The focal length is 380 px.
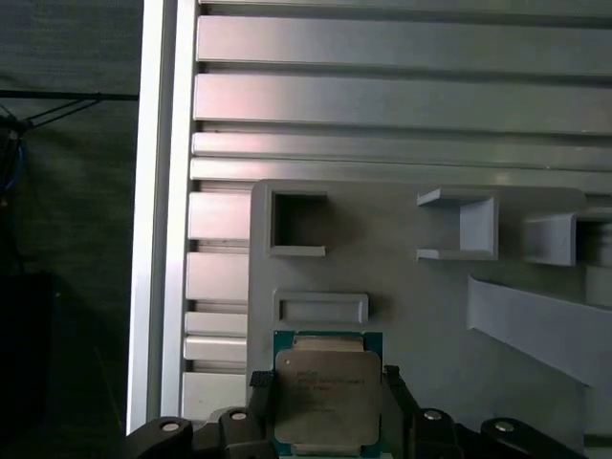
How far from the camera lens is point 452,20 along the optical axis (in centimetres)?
25.3

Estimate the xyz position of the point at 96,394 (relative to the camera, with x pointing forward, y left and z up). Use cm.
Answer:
(109.4, 60.6, -46.9)

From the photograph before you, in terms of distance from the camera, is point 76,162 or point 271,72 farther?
point 76,162

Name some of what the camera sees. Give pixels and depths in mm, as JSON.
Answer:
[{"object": "shallow rectangular pocket", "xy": [320, 308], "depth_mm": 233}, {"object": "cpu", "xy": [327, 392], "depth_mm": 150}]

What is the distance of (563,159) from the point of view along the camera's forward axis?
250 millimetres

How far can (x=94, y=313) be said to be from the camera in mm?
1102

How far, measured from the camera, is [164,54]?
254 millimetres

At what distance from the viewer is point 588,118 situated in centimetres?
25.0

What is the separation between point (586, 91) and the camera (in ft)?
0.821

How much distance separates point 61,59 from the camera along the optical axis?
1143mm

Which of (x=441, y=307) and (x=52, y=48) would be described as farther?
(x=52, y=48)

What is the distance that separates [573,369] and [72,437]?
4.399ft

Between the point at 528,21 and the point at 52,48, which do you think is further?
the point at 52,48

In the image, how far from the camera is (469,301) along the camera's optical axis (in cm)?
24.2

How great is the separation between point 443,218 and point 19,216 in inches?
50.49

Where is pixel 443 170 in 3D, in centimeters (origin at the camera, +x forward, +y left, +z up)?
(25.1, -9.2, 4.2)

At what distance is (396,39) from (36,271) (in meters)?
1.232

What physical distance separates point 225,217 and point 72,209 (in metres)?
1.077
